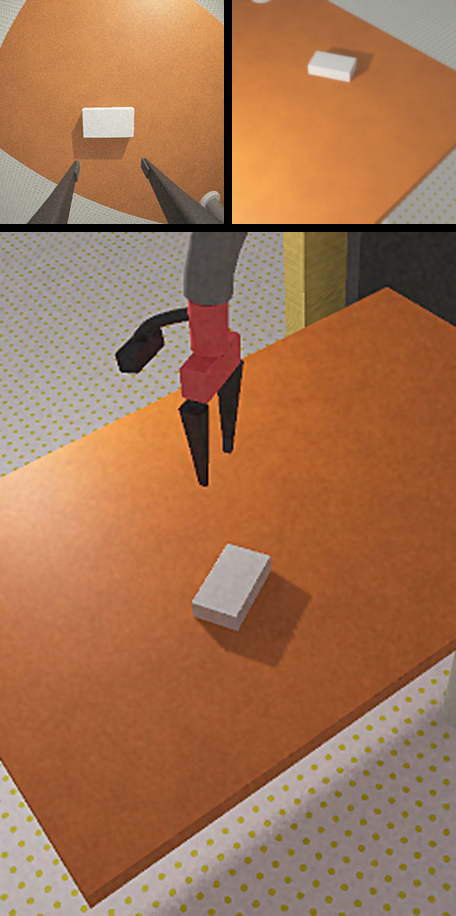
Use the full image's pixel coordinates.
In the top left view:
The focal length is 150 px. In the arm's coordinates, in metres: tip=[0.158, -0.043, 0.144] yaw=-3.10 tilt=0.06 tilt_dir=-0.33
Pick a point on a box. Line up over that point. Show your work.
Box: at (108, 122)
Spot straight below the gripper: (109, 121)
Error right in the image: about -0.002 m
Error up in the image: about -0.003 m
Image right, in the arm's axes = (cos(yaw), sin(yaw)) = (cos(-3.10), sin(-3.10)) = (-0.999, -0.042)
Image up, in the arm's axes = (-sin(yaw), cos(yaw)) = (0.042, -0.999)
Move = error right * image right + error up * image up = -0.002 * (-0.999, -0.042) + (-0.003) * (0.042, -0.999) = (0.002, 0.003) m
Target = tip + move = (0.158, -0.043) + (0.002, 0.003) = (0.160, -0.040) m
Distance to move = sqrt(0.002^2 + 0.003^2) = 0.004 m
Lined up to begin with (within 0.02 m)? 0.004 < 0.02, so yes
